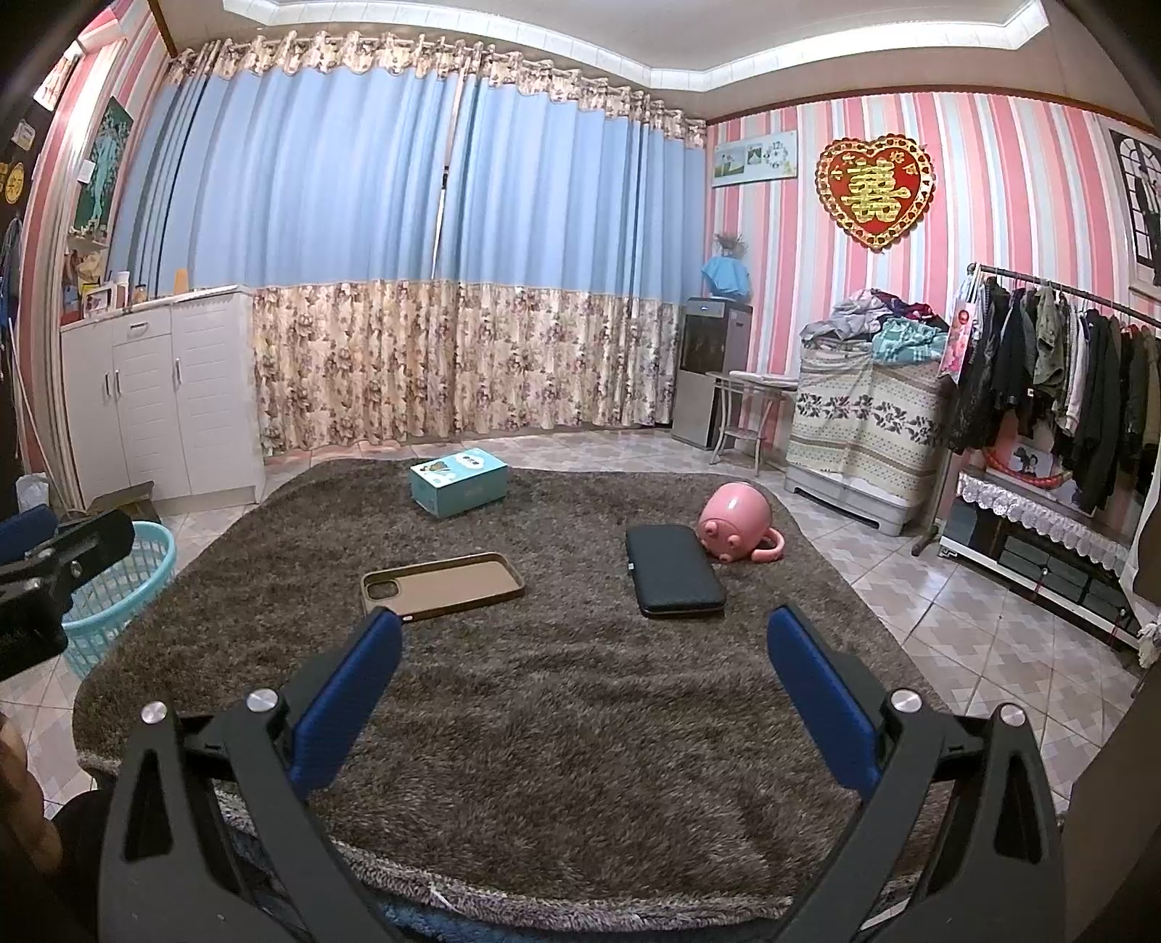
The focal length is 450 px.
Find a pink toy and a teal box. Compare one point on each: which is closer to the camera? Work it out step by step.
Pink toy: pixel (735, 519), depth ≈ 46.8 cm
Teal box: pixel (457, 482), depth ≈ 52.8 cm
Compare the depths: 46.8 < 52.8
Closer: pink toy
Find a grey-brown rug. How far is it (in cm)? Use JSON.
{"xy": [562, 757], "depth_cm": 23.1}
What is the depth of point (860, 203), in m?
1.938
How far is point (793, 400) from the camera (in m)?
2.494
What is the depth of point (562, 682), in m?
0.295
